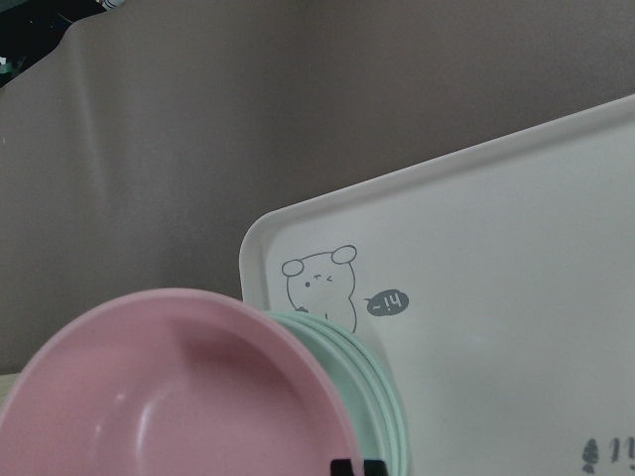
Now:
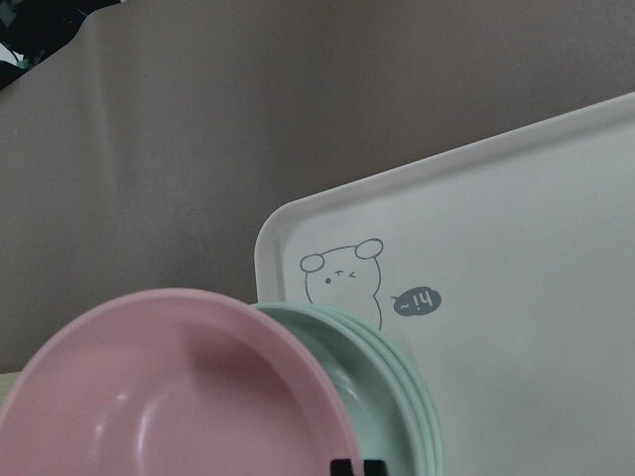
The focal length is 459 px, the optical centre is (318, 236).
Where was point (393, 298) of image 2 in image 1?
[366, 300]
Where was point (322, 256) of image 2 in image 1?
[302, 261]
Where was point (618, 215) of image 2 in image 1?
[562, 225]
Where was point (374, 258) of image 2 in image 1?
[349, 263]
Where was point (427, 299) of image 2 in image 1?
[396, 301]
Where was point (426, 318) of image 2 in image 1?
[395, 318]
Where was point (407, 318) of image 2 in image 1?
[379, 318]
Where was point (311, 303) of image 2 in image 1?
[292, 307]
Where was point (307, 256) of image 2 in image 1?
[288, 261]
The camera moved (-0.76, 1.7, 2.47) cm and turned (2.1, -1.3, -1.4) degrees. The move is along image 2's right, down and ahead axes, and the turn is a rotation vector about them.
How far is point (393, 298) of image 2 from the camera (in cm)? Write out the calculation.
Same point in image 1: (366, 300)
Lens distortion: small
Corrected for the turn = (366, 300) rotated by (-2.1, 1.3, 1.4) degrees = (375, 319)
Parallax in y = 319 − 298 = 21 px
Pixels from centre = 319 − 236 = 83 px
Depth = (focal length × move down − pixels from centre × move ahead) ÷ parallax = (459 × 1.7 − 83 × 2.47) ÷ 21 = (780.3 − 205.01) ÷ 21 = 575.29 ÷ 21 = 27.4 cm
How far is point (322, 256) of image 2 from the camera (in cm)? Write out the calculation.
Same point in image 1: (302, 261)
Lens distortion: small
Corrected for the turn = (302, 261) rotated by (-2.1, 1.3, 1.4) degrees = (312, 278)
Parallax in y = 278 − 256 = 22 px
Pixels from centre = 278 − 236 = 42 px
Depth = (focal length × move down − pixels from centre × move ahead) ÷ parallax = (459 × 1.7 − 42 × 2.47) ÷ 22 = (780.3 − 103.74) ÷ 22 = 676.56 ÷ 22 = 30.8 cm
